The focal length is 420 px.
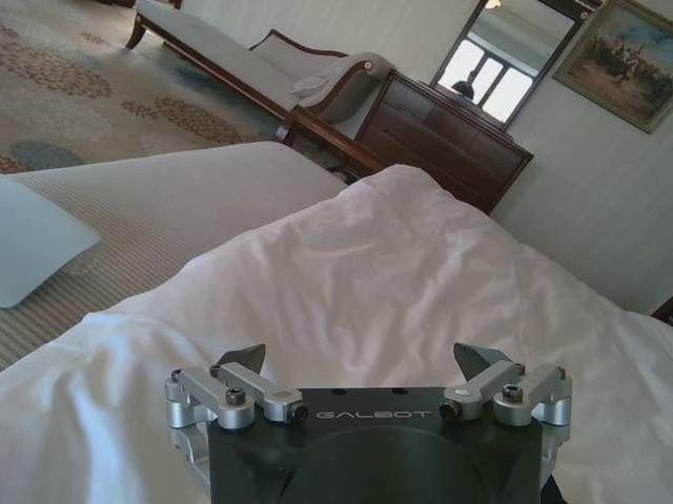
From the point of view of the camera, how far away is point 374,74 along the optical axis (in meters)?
2.714

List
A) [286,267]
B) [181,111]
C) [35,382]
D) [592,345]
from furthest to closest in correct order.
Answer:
[181,111] > [592,345] > [286,267] > [35,382]

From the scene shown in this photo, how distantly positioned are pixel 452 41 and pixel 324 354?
321.8 centimetres

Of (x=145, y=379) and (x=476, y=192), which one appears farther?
(x=476, y=192)

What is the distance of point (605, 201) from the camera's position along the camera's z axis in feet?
10.097

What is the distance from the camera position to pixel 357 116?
317.8 cm

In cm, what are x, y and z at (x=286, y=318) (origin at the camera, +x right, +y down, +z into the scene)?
(-5.7, 6.9, 46.7)

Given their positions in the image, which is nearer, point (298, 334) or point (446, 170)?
point (298, 334)

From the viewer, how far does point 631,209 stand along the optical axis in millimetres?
3040

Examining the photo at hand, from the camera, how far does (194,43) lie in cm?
293.9

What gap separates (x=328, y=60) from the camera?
3288 mm

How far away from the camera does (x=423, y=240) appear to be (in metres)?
0.973

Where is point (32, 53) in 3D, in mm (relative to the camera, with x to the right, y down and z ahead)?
(-1629, -1091, 2205)

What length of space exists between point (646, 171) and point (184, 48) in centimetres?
343.5

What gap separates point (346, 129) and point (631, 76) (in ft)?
6.545

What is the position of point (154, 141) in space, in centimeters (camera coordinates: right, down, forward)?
(-93.8, -59.4, 211.5)

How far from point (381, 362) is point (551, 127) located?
3155 mm

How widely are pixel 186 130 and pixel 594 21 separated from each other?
9.090 feet

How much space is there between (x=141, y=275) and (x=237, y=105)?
291.6cm

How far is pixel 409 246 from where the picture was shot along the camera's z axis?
2.898 feet

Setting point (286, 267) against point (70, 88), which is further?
point (70, 88)

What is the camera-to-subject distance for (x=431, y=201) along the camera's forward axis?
133.5 centimetres

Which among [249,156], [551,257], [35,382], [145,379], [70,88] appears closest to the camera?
[35,382]
